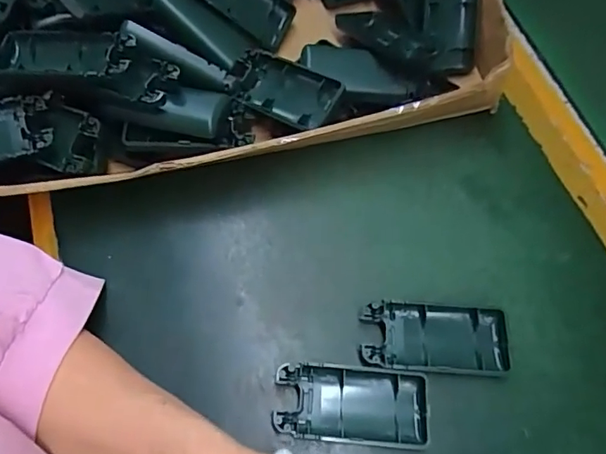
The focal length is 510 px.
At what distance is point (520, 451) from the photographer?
1.062 feet

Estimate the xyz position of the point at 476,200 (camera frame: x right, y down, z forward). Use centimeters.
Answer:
(12.8, -2.0, 39.1)

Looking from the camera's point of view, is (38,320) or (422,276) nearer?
(38,320)

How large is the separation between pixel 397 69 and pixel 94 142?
0.753 ft

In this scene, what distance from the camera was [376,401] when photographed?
32.3 centimetres

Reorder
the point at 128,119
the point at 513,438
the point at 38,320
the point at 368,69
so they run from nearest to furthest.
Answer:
the point at 38,320, the point at 513,438, the point at 128,119, the point at 368,69

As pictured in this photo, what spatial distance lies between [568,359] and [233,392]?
0.220 metres

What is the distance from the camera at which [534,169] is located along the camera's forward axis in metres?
0.406

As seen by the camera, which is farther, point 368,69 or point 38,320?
point 368,69

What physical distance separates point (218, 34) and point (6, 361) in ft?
0.934

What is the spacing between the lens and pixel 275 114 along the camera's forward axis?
1.251 ft

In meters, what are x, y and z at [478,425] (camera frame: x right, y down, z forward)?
(0.109, 0.124, 0.326)

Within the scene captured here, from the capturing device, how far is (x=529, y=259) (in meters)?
0.377

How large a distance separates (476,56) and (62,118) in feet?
1.064

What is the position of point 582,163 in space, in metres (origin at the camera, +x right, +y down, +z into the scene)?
(0.214, -0.049, 0.410)

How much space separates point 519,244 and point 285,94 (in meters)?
0.204

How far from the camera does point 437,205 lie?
1.256ft

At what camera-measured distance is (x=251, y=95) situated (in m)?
0.397

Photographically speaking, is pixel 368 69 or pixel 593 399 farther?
pixel 368 69

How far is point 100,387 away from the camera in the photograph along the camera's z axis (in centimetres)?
26.6

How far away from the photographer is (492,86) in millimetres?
370

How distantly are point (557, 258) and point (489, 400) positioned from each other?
0.119 m

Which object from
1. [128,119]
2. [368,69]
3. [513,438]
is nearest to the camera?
[513,438]
